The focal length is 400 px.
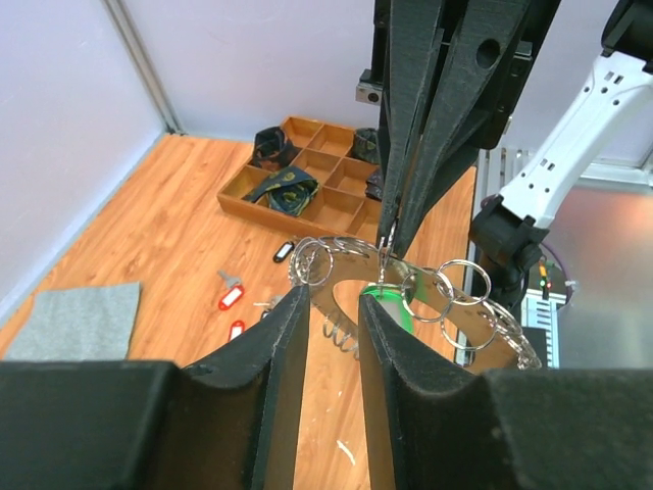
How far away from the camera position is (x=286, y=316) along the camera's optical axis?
110 mm

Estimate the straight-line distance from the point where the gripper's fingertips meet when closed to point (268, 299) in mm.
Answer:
487

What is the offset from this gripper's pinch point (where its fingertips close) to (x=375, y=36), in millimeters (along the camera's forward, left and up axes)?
(32, -21, 116)

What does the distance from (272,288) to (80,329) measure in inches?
11.85

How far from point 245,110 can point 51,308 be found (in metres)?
0.547

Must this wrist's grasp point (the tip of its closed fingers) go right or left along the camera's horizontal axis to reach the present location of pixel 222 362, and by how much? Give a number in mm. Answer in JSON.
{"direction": "left", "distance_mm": 21}

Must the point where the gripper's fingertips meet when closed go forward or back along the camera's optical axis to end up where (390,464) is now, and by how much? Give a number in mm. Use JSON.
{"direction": "back", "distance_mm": 80}

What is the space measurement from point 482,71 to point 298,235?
0.561 meters

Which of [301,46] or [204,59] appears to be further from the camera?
[204,59]

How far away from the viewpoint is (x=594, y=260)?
0.612 m

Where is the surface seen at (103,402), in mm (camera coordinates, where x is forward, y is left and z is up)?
(33, 19, -13)

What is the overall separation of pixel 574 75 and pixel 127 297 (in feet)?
2.699

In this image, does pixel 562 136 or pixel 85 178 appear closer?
pixel 562 136

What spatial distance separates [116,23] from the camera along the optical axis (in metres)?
0.785

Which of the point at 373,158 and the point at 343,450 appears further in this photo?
the point at 373,158

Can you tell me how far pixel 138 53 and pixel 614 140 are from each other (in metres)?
0.950

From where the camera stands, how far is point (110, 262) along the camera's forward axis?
2.327 ft

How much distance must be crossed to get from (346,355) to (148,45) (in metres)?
0.758

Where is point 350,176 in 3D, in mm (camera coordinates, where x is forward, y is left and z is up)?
(770, -34, 140)

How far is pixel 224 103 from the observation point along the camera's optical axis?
0.894m

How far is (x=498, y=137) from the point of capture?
0.644ft

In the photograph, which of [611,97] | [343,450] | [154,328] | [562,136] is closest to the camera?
[611,97]

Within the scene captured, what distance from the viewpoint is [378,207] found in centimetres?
68.0

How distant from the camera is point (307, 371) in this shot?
0.551 m

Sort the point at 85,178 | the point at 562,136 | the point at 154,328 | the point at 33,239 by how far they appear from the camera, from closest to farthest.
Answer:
the point at 562,136, the point at 154,328, the point at 33,239, the point at 85,178

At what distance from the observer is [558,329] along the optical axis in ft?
1.805

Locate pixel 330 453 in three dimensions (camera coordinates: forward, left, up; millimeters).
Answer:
(483, 3, -250)
